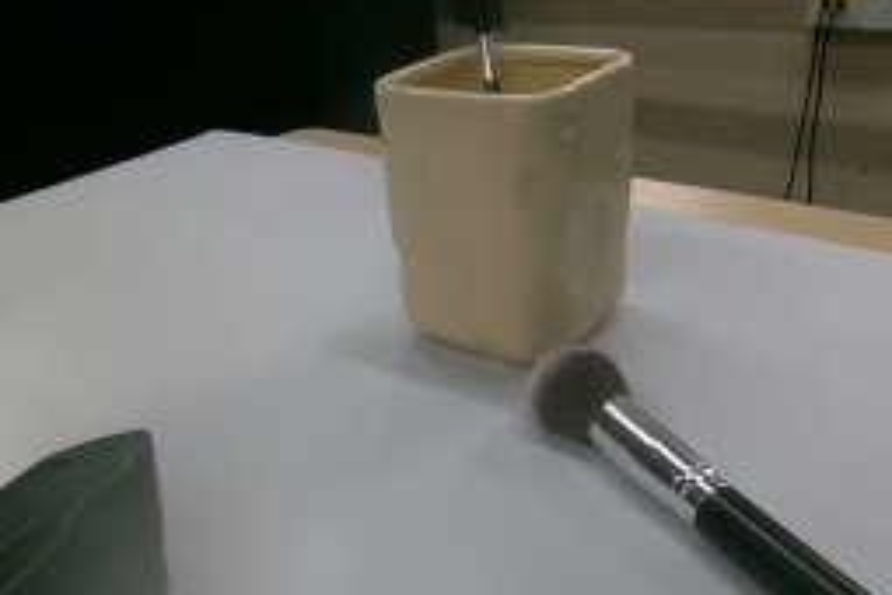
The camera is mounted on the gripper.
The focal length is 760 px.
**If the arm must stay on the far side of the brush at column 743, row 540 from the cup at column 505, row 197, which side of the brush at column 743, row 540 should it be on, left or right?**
right

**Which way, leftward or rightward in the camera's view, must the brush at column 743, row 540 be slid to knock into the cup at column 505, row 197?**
leftward

